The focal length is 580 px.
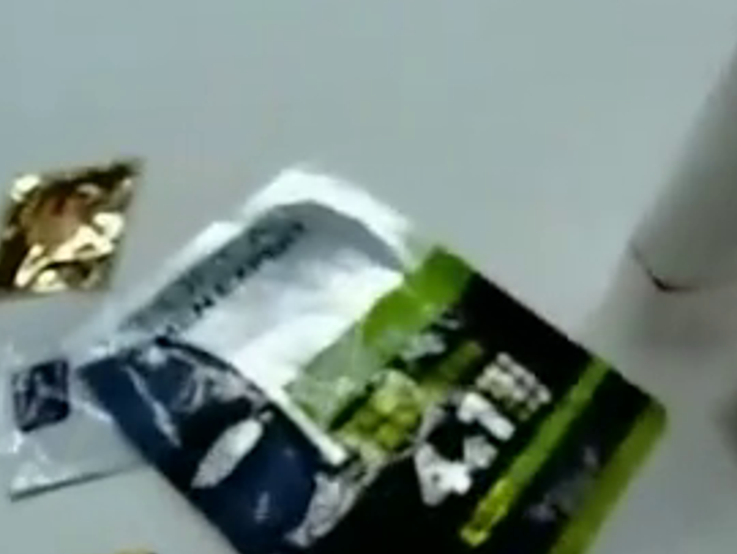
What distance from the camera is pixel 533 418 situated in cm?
15.9

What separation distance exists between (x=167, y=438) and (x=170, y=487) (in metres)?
0.01

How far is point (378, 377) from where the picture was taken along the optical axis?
168 mm

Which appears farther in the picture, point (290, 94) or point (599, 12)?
point (599, 12)

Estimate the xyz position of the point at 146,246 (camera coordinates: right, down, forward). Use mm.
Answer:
(-81, -11, 198)

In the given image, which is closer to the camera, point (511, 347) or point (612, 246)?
point (511, 347)

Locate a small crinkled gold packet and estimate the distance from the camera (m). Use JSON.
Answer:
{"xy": [55, 222], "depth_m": 0.205}

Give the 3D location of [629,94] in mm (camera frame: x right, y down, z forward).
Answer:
(128, -95, 261)

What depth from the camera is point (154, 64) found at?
0.868ft

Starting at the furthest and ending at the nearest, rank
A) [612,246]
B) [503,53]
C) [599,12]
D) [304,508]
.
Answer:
[599,12] > [503,53] > [612,246] > [304,508]

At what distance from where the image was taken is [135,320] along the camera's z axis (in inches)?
7.10

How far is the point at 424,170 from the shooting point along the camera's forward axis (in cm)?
22.1

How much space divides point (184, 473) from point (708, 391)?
168mm

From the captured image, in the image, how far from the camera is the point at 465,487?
148mm

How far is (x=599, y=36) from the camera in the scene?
11.55 inches

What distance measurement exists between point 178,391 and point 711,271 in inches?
6.25

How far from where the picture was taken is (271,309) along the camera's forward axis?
0.18m

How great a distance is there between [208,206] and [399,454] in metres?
0.12
